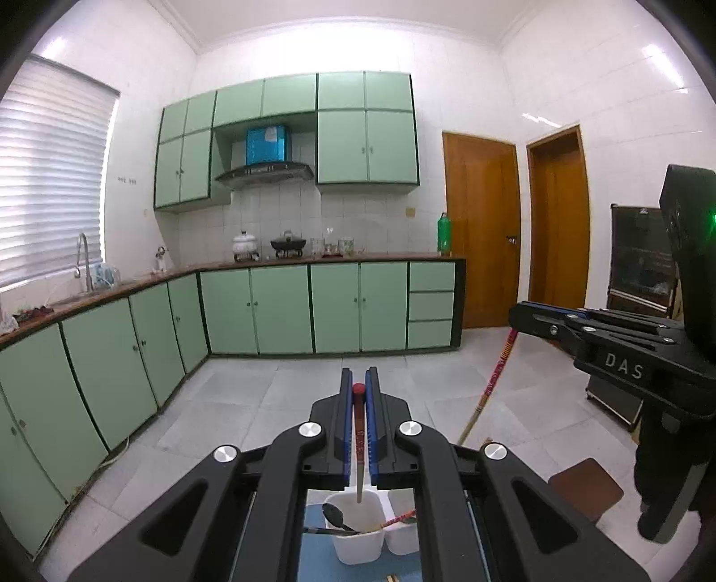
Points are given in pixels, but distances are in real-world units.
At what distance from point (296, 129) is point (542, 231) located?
8.510 ft

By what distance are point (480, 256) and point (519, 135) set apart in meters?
1.50

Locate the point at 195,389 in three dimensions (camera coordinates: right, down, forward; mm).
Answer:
(-1112, 585, 1586)

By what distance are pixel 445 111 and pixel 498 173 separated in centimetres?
82.2

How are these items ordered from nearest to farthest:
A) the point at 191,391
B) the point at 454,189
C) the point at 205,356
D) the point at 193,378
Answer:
the point at 191,391, the point at 193,378, the point at 205,356, the point at 454,189

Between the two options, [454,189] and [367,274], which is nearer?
[367,274]

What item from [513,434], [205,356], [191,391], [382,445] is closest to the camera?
[382,445]

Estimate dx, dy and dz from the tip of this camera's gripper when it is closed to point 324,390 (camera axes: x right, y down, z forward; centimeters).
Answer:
(-20.9, 50.9, 154.0)

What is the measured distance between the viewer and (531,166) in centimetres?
213.8

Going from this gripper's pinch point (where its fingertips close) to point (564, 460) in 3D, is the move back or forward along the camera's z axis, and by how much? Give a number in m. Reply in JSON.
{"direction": "forward", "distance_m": 0.712}

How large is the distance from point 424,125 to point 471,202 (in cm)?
88.3

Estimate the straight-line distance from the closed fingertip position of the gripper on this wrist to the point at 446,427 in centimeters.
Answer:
135.3

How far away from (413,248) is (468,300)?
781mm

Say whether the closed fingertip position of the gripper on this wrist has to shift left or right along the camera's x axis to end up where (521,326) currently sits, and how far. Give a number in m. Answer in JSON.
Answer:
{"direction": "right", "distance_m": 0.105}

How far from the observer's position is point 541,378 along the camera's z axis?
158.2 centimetres

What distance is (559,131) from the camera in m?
1.56

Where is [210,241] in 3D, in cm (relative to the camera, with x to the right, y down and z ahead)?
(-143.9, -61.3, 235.4)

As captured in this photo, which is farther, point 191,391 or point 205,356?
point 205,356

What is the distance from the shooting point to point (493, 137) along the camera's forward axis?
2.20 m

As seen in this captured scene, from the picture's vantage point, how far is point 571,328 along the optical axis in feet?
0.37

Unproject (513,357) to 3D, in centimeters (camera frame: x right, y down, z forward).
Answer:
(127.0, 43.4, 194.8)

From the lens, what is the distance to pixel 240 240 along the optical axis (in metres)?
2.07

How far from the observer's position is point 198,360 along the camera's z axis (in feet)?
6.16

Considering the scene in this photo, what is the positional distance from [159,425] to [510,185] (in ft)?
11.57

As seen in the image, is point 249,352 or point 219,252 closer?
point 249,352

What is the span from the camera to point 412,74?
6.589 feet

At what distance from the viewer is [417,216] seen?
2400 millimetres
